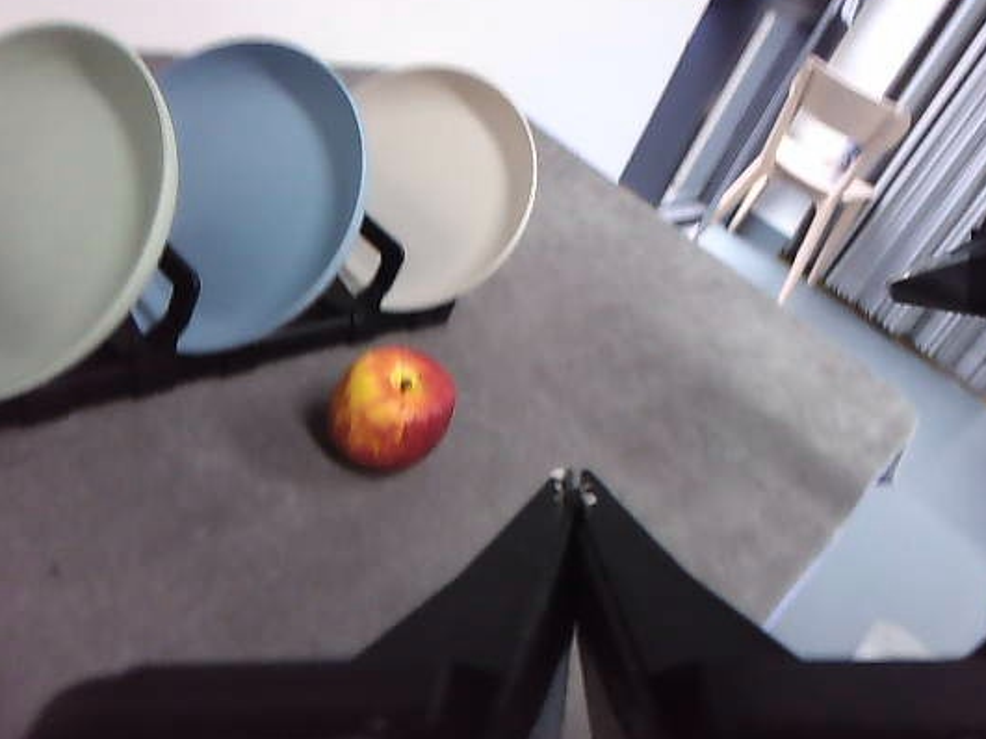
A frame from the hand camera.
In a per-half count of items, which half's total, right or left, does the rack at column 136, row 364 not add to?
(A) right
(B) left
A

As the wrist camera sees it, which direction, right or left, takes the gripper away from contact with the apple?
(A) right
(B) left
A

